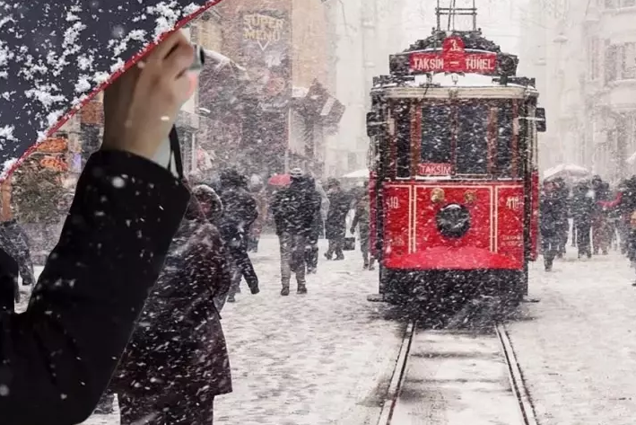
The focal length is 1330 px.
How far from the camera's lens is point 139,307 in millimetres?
1549

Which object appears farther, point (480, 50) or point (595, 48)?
point (595, 48)

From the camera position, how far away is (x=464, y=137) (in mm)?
15837

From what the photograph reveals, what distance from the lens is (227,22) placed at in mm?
43843

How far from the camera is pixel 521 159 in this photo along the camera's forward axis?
15694mm

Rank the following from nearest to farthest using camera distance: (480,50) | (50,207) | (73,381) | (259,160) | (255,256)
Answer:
(73,381)
(480,50)
(50,207)
(255,256)
(259,160)

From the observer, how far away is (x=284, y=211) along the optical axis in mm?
18333

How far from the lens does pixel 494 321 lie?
1526cm

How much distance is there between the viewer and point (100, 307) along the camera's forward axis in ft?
4.91

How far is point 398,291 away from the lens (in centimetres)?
1611

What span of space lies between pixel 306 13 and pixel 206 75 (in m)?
13.4

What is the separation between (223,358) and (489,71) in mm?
11498

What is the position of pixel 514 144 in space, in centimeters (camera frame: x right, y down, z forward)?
(232, -81, 1575)

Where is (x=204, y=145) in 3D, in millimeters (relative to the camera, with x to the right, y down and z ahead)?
(-3544, -2094, 41513)

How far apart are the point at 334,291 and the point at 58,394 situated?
18.1 metres

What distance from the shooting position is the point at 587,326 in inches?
573

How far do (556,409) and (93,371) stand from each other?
7988 mm

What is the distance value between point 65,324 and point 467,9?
775 inches

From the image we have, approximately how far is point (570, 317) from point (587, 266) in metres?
10.2

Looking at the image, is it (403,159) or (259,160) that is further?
(259,160)

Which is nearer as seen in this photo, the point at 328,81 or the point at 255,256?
the point at 255,256

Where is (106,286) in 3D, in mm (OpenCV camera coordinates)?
(-238, 83, 1505)

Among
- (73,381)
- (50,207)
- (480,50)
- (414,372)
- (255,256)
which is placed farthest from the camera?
(255,256)
